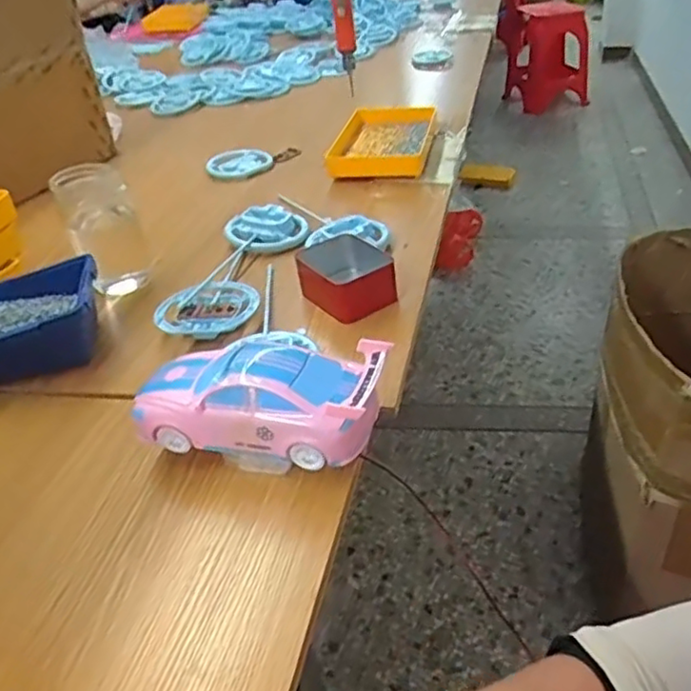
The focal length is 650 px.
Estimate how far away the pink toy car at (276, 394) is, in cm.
50.6
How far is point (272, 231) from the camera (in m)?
0.800
